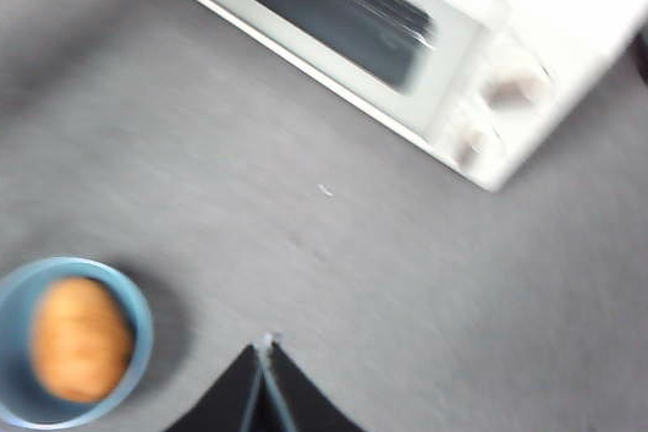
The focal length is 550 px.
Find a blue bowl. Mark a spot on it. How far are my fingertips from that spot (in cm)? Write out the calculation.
Where the fingertips would meet: pixel (266, 356), depth ≈ 13.4 cm
Blue bowl: pixel (3, 379), depth ≈ 39.2 cm
Ahead = object depth - fingertip depth = 39.2 - 13.4 = 25.8 cm
Right of the fingertips ≈ -18.6 cm
Down from the fingertips ≈ 6.6 cm
Distance = √(ahead² + right² + down²) = √(25.8² + (-18.6)² + 6.6²) = 32.5 cm
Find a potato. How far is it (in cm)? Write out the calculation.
Position in the image: (81, 337)
Edge pixels: (83, 278), (83, 402)
Span in pixels = 402 - 278 = 124 px
Real span ≈ 8.8 cm
Depth = focal length · real span / span in pixels = 550 · 8.8 / 124 = 39.0 cm
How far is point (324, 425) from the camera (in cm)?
9.1
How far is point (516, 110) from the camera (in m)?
0.369
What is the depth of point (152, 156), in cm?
50.0
